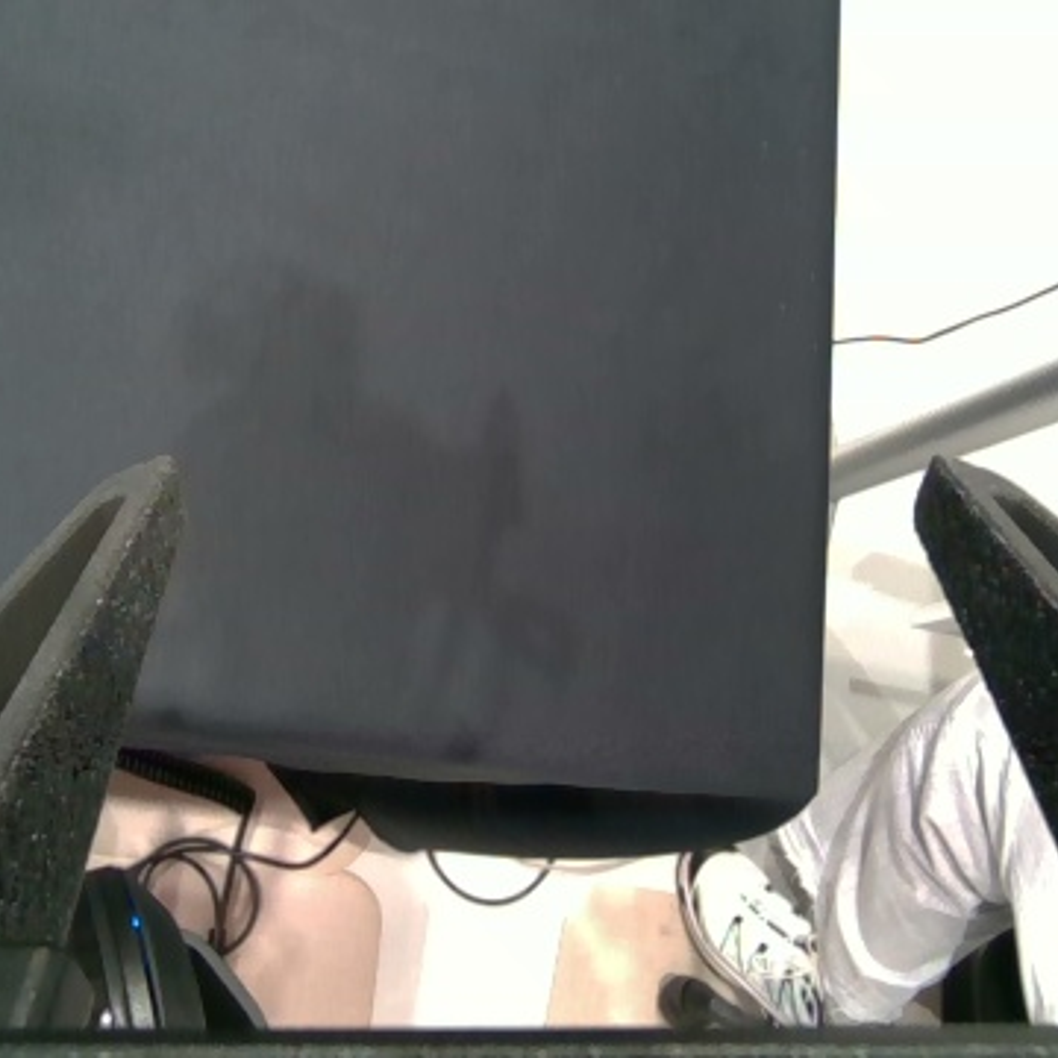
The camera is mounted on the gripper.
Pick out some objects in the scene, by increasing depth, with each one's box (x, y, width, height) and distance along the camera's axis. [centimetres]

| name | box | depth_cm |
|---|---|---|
| black cable | [129, 814, 232, 141] | 96.5 |
| white sneaker | [679, 852, 144, 174] | 104.6 |

